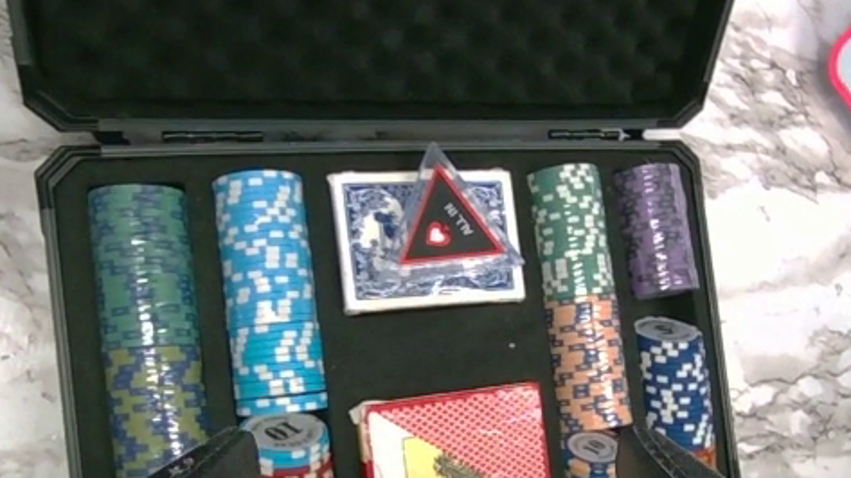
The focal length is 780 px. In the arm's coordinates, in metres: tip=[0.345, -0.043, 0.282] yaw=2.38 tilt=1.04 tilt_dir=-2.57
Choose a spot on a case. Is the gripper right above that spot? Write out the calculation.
Case: at (245, 36)
Spot straight below the gripper: (288, 444)
Error right in the picture ≈ -0.024 m
Error up in the picture ≈ 0.180 m
Picture right, in the arm's axes = (cos(yaw), sin(yaw)) = (cos(2.38), sin(2.38)) = (-0.724, 0.690)
Picture up, in the arm's axes = (-sin(yaw), cos(yaw)) = (-0.690, -0.724)
Move = error right × picture right + error up × picture up = -0.024 × (-0.724, 0.690) + 0.180 × (-0.690, -0.724) = (-0.107, -0.147) m
New position = tip + move = (0.345, -0.043) + (-0.107, -0.147) = (0.238, -0.190) m
Distance to move = √((-0.107)² + (-0.147)²) = 0.182 m
Lined up (within 0.02 m)? 0.182 ≥ 0.02, so no
